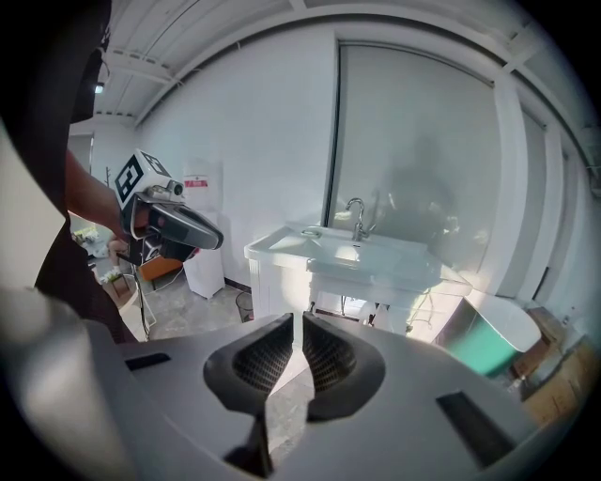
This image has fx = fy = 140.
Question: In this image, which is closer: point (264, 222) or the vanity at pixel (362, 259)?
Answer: The vanity at pixel (362, 259).

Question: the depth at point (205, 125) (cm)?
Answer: 106 centimeters.

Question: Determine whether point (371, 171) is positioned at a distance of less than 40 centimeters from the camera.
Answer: No.

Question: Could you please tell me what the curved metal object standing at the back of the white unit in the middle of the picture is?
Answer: A faucet

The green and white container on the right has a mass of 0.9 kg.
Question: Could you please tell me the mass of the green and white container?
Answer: The green and white container has a mass of 0.9 kg.

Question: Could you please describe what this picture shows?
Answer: A fisheye view over a gripper's jaws shows a white sink unit against a wall, a person's arm with a handheld device on the left, and a green and white container and cardboard boxes on the right.

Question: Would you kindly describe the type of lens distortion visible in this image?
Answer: Wide-angle fisheye distortion

